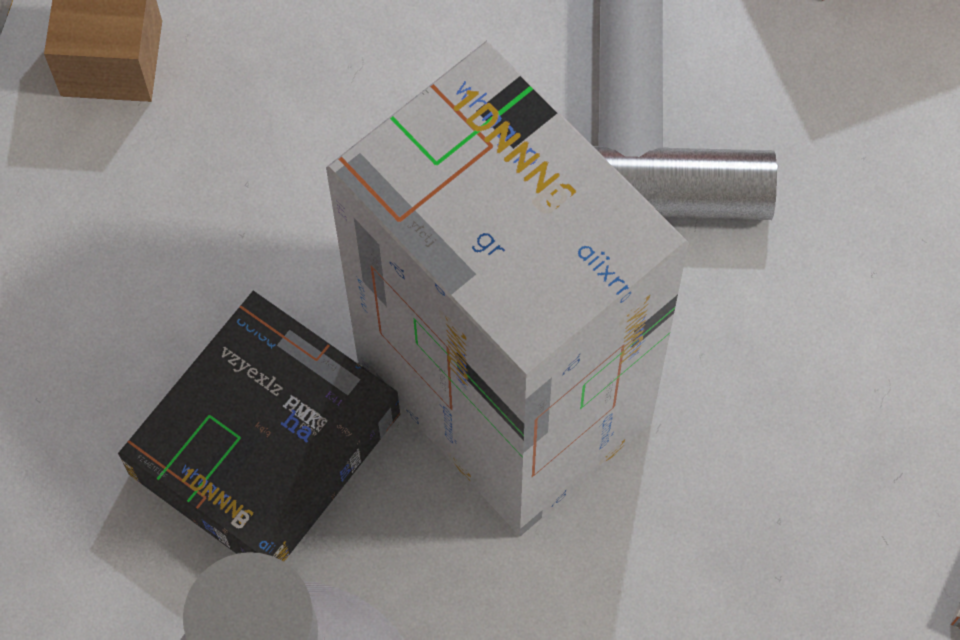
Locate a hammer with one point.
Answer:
[641,129]

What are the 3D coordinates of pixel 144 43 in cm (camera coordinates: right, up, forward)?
(-13.1, 10.8, 88.3)

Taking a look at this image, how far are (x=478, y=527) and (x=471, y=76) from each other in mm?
201

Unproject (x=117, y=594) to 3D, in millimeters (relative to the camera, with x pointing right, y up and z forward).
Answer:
(-133, -101, 834)

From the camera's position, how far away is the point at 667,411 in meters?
0.858

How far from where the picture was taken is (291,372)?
2.738 ft

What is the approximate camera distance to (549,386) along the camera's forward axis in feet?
2.309

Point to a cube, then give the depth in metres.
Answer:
[104, 48], 0.874 metres

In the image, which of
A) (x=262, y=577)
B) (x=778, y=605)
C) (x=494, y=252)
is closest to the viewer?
(x=262, y=577)

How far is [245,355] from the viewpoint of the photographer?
837 millimetres

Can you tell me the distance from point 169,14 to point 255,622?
17.65 inches

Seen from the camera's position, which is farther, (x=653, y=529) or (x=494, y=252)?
(x=653, y=529)

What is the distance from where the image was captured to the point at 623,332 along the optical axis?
2.359ft

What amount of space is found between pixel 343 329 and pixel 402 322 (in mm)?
114

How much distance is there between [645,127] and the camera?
87.4 cm

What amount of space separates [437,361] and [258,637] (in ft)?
0.805

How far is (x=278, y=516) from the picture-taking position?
815mm

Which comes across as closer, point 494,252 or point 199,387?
point 494,252

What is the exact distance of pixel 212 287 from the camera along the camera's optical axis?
2.879 ft
